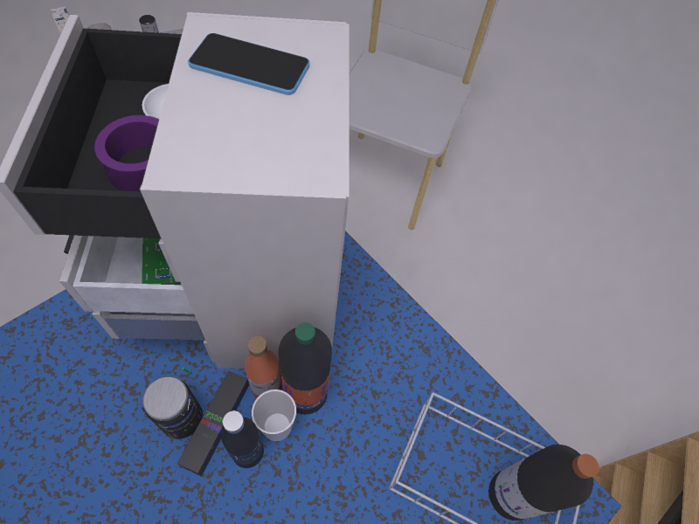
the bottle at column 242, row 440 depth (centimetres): 82.7
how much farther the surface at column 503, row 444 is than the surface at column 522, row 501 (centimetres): 17.5
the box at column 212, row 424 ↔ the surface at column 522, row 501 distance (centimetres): 55.8
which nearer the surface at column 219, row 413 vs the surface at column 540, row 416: surface at column 219, row 413
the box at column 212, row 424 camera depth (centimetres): 96.6
